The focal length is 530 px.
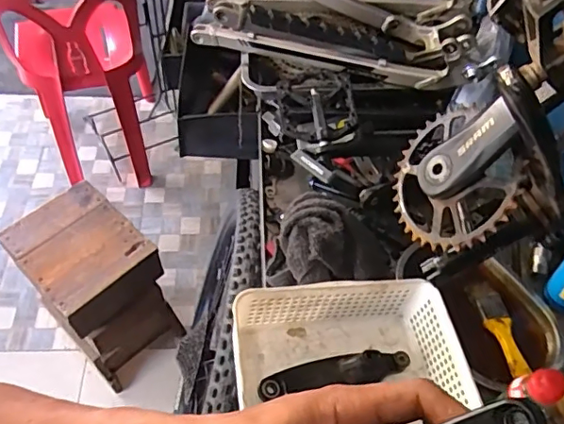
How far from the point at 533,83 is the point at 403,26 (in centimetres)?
58.4

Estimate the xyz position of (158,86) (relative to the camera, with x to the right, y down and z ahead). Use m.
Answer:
(-0.464, -0.473, 1.976)

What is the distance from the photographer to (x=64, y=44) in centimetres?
141.9

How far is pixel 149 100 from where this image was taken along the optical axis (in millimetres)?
2052

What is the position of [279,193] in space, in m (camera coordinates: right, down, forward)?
(-0.004, -0.029, 0.811)

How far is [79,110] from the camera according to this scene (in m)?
2.085

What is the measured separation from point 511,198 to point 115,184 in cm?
159.6

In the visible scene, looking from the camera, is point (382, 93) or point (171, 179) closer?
point (382, 93)

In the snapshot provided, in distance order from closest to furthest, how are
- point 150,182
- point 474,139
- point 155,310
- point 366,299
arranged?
1. point 474,139
2. point 366,299
3. point 155,310
4. point 150,182

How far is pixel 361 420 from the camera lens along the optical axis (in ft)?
0.915

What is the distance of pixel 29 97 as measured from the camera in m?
2.005

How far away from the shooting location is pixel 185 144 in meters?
1.126

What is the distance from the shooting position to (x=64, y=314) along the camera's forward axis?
1151 millimetres

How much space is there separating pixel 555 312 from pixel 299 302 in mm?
362

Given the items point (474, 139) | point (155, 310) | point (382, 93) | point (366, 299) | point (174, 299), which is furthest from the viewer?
point (174, 299)

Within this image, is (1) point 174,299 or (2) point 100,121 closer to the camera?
(1) point 174,299

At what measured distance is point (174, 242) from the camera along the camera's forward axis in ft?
5.725

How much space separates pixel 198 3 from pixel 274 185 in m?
0.962

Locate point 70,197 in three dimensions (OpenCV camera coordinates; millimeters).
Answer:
(-536, -36, 1325)

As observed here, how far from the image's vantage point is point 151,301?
139.1 centimetres

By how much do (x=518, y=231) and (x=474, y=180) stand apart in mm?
64

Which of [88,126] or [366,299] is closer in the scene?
[366,299]

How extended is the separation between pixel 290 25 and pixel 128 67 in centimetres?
95.1
